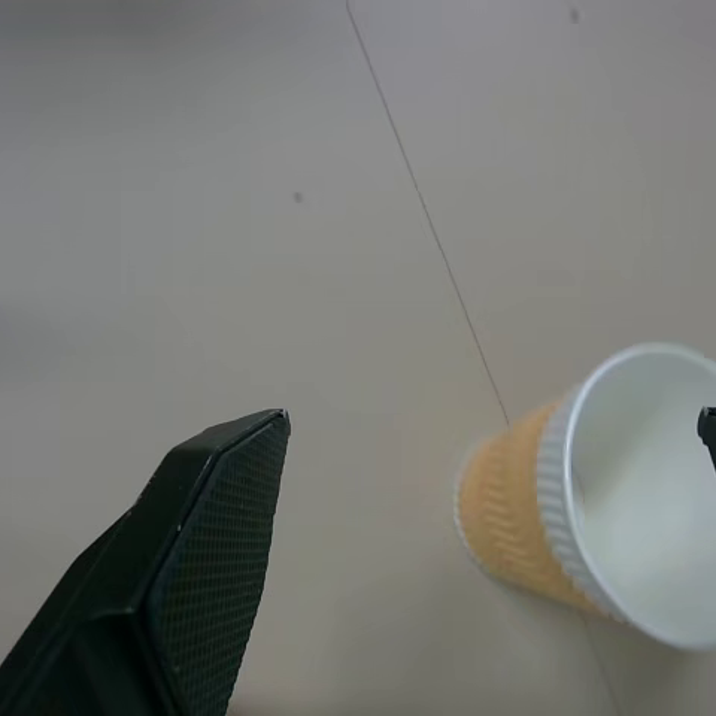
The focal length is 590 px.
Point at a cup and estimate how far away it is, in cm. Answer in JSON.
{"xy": [572, 507], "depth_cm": 14.4}
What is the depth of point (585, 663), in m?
0.220
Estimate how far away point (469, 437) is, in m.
0.229
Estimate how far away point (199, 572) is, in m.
0.066
